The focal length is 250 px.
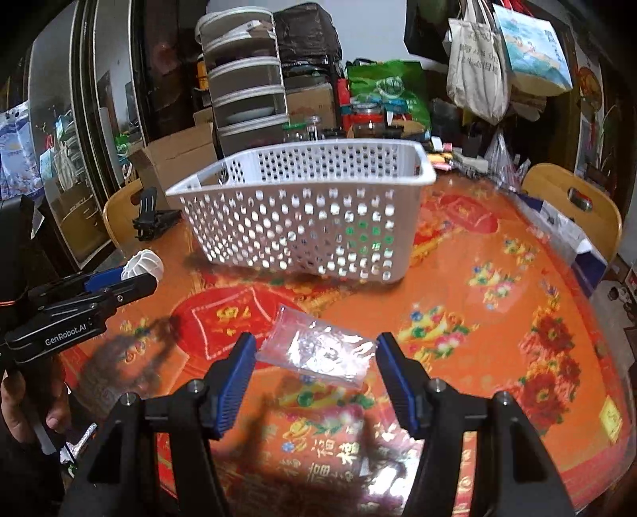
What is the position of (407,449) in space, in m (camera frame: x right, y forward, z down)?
(0.065, 0.130, 0.125)

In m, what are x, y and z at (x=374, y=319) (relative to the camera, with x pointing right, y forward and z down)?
(0.057, 0.229, 0.045)

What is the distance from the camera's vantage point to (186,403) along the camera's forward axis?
6.1 cm

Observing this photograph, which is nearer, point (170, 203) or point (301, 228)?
point (301, 228)

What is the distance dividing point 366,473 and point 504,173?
969mm

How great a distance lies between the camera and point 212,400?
66 millimetres

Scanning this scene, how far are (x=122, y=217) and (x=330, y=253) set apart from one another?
2.267 ft

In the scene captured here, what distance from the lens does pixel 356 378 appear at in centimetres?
11.1

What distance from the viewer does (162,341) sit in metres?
0.234

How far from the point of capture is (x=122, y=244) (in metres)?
0.470

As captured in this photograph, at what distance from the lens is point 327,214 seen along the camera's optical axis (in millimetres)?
210

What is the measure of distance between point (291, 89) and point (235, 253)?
0.990 m

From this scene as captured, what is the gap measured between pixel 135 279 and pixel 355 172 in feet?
1.113

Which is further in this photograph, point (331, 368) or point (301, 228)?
point (301, 228)

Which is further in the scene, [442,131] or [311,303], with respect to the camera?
[442,131]

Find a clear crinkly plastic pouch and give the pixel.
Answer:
(319,350)

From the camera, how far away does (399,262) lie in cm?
23.3

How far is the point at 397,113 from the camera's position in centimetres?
90.8
